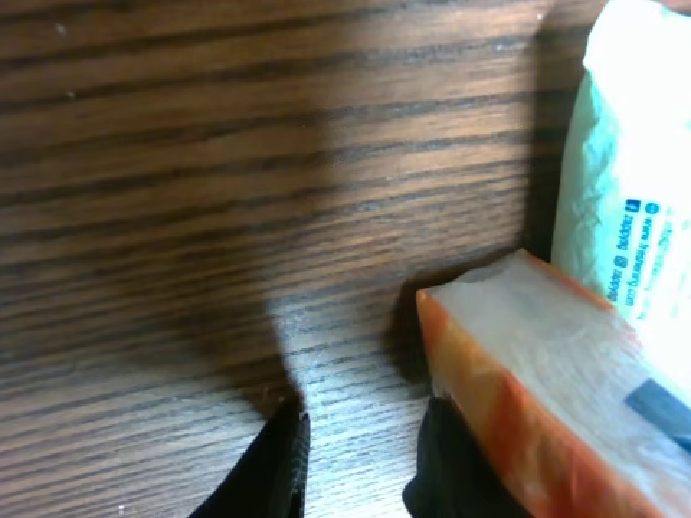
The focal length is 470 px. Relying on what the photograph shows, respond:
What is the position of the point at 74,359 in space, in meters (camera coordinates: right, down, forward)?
(-0.045, 0.017, 0.078)

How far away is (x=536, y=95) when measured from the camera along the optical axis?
72mm

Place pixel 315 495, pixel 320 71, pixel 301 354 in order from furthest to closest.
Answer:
1. pixel 315 495
2. pixel 301 354
3. pixel 320 71

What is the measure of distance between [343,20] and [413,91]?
0.046ft

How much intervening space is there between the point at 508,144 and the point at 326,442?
72 millimetres

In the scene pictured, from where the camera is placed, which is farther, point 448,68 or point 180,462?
point 180,462

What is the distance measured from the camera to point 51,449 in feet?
0.28

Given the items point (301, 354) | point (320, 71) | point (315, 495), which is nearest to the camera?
point (320, 71)

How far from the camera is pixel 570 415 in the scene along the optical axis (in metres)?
0.06

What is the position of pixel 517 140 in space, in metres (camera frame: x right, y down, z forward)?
(0.028, -0.019, 0.075)

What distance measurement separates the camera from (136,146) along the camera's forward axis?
0.06m

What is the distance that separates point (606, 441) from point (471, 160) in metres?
0.04

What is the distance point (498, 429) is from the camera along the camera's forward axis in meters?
0.07

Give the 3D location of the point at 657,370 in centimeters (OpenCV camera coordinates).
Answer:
(4.7, 1.7, 6.9)

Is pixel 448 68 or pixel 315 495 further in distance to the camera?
pixel 315 495

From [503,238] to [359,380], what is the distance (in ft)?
0.13

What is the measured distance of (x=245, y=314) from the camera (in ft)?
0.27

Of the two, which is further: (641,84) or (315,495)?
(315,495)

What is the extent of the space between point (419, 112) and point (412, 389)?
0.06 m

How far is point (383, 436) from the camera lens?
0.11m

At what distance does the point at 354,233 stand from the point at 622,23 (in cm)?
5.0

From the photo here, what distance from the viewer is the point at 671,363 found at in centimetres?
7.1

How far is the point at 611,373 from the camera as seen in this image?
69 millimetres
